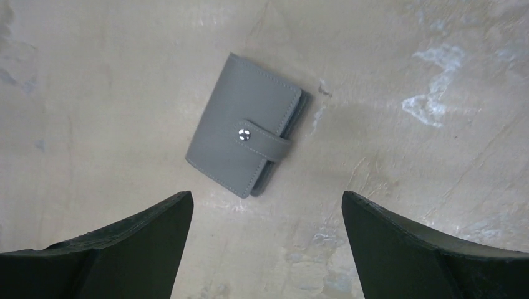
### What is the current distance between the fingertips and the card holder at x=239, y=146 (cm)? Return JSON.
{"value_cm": 9.1}

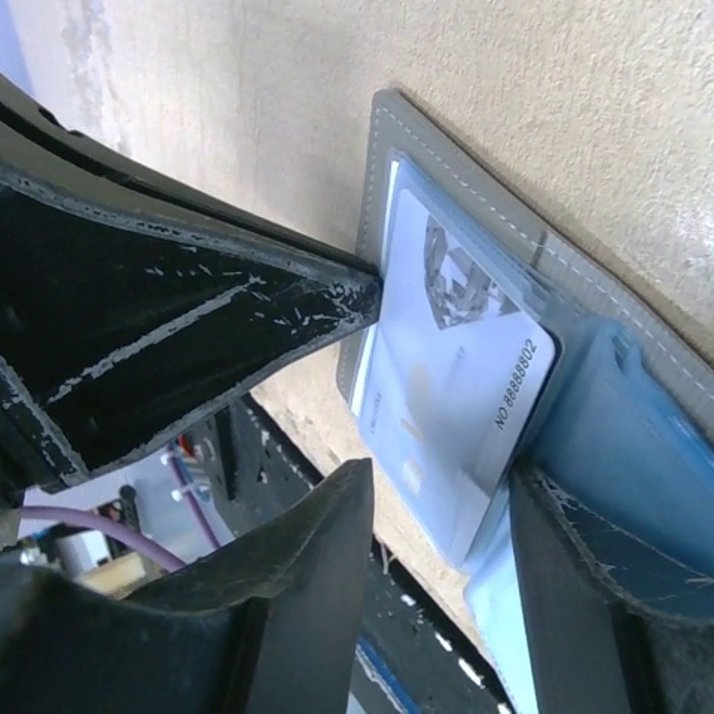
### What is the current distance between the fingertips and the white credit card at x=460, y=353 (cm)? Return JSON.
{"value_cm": 3.0}

